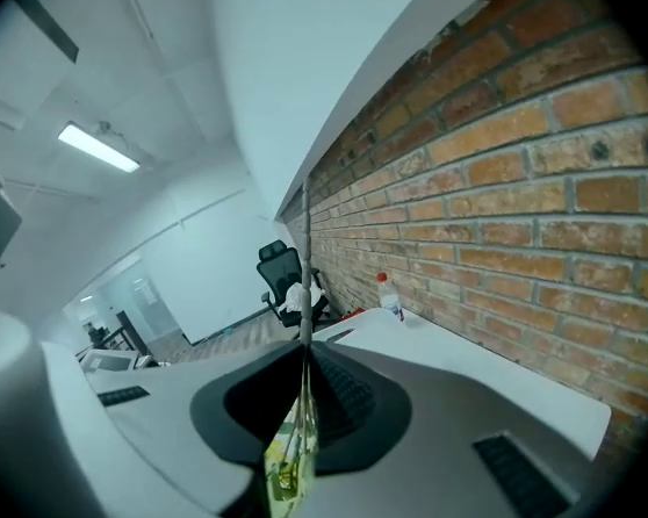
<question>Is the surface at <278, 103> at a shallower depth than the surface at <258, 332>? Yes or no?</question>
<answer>Yes</answer>
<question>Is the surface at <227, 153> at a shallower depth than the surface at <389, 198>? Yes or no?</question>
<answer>No</answer>
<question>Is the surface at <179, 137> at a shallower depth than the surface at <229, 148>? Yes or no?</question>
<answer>Yes</answer>
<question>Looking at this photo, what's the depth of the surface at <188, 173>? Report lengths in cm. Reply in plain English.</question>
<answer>The depth is 215 cm.</answer>
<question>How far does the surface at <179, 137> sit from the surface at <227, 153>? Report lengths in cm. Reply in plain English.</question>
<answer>77 cm</answer>
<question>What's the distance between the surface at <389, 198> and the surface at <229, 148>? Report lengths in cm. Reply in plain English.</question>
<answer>I get 291 cm.</answer>
